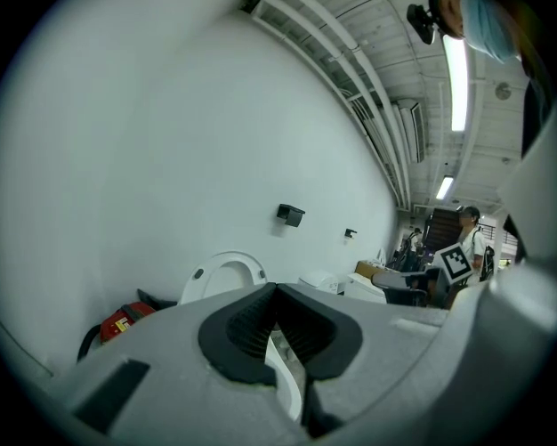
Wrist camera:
<question>Measure the surface at x=370, y=190 to the surface at x=193, y=197, straight line. Use feet.</question>
<answer>8</answer>
<question>Is the raised seat at x=221, y=271 less than 2 feet from the camera? (Y/N)</question>
<answer>Y.</answer>
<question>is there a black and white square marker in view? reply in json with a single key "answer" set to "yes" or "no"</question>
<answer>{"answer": "yes"}</answer>
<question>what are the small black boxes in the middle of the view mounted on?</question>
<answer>the white wall</answer>
<question>More than 10 feet between the camera and the surface at x=334, y=190? (Y/N)</question>
<answer>N.</answer>
<question>Need to know the nearer one: the surface at x=370, y=190 or the surface at x=312, y=242.</question>
<answer>surface at x=312, y=242</answer>
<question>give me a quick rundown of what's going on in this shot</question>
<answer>a gripper with dark fingers is in front of what looks like a toilet with its white seat raised, next to a plain white wall. there's something red and black off to the left, and pipes and long bright lights run along the ceiling. on the right, someone in a white top stands further back in the room, and part of another person wearing a light blue face mask shows at the top.</answer>
